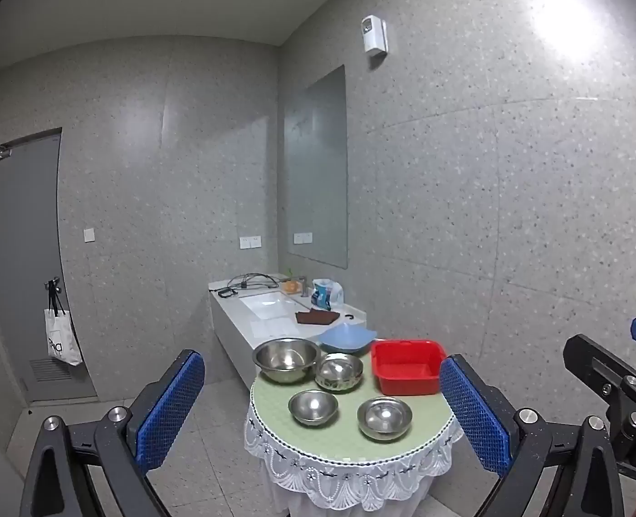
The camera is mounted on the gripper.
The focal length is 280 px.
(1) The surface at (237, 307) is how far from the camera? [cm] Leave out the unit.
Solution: 161.7
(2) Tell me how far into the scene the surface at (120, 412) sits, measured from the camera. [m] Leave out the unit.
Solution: 0.064
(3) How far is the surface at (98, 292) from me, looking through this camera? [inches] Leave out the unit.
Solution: 61.9
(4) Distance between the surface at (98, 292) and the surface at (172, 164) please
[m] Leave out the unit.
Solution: 1.094
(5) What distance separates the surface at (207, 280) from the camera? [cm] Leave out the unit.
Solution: 203.0
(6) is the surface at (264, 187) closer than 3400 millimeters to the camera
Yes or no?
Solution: yes
